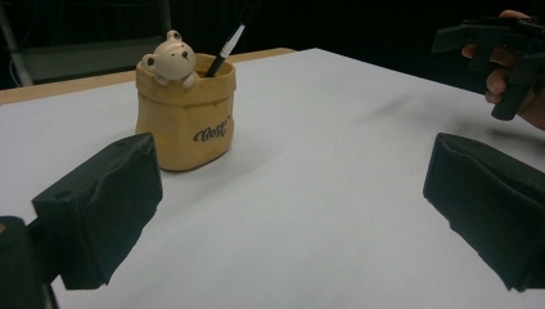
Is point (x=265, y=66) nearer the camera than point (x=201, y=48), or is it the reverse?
point (x=265, y=66)

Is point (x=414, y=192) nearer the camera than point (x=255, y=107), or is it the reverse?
point (x=414, y=192)

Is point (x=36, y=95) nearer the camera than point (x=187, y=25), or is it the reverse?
point (x=36, y=95)

